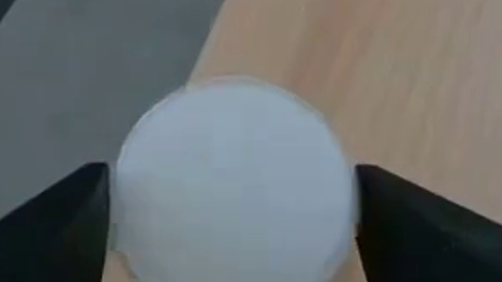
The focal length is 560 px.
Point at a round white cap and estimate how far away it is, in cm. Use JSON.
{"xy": [232, 177], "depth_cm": 9.5}
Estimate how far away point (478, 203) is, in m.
0.15
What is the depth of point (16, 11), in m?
1.62
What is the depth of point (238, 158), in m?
0.10
